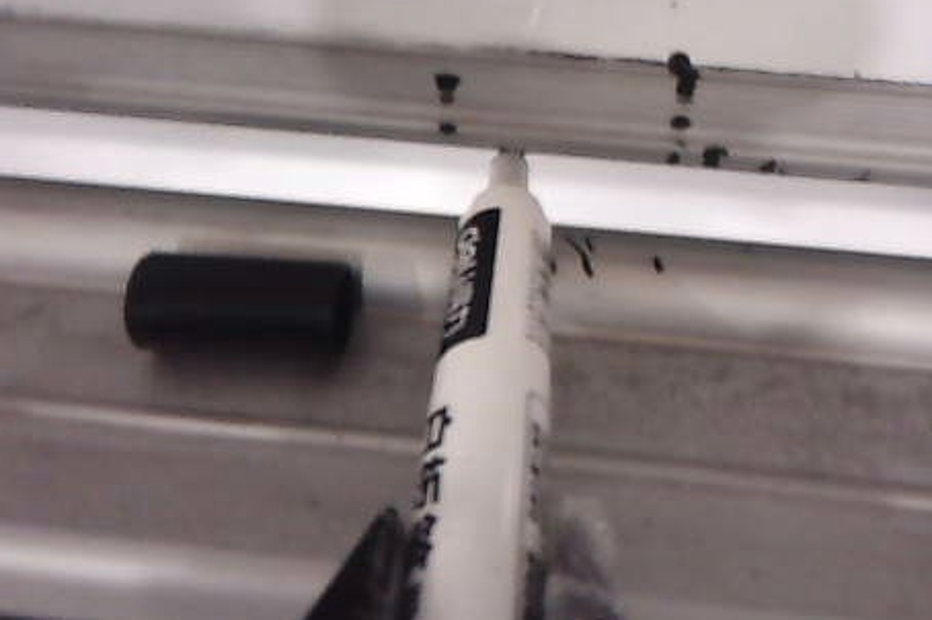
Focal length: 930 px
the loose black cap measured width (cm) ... 1.7
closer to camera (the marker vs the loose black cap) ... marker
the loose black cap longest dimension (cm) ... 3.5
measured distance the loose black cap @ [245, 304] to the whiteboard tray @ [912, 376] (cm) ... 10.3
